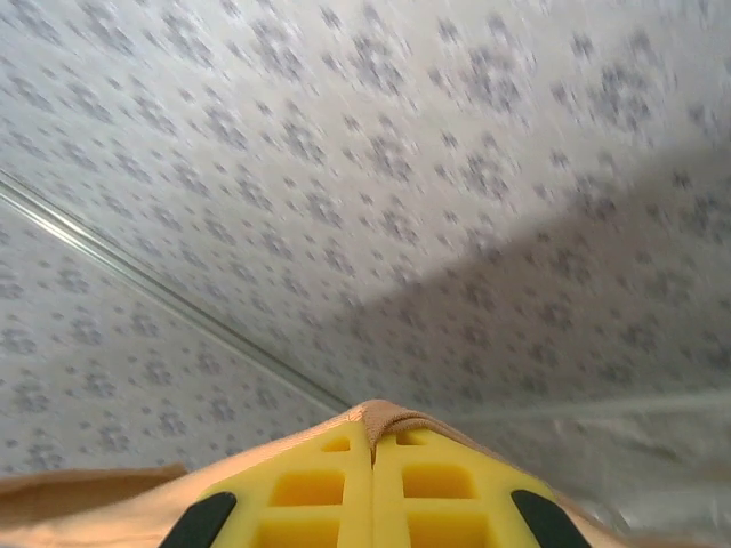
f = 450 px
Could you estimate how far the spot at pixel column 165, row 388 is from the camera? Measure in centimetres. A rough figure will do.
75

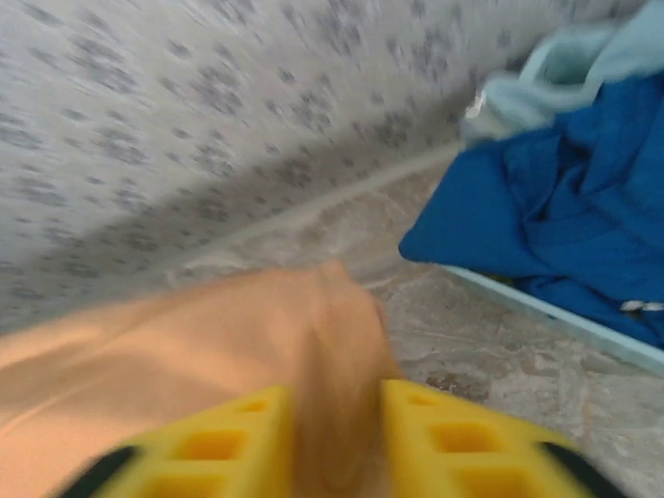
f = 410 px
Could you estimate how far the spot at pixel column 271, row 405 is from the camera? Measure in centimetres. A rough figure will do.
8

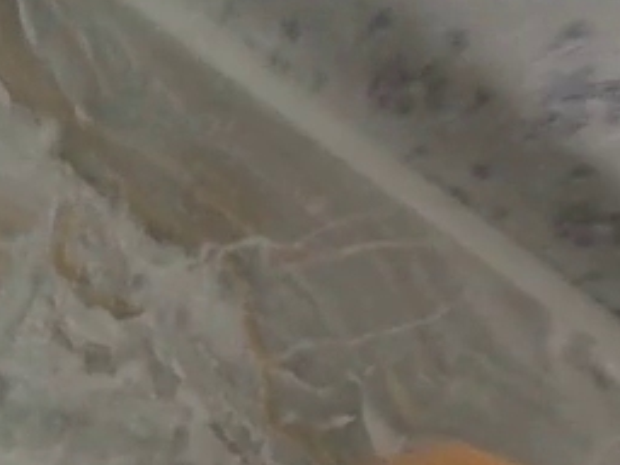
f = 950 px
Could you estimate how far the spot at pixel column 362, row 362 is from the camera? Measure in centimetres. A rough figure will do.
43

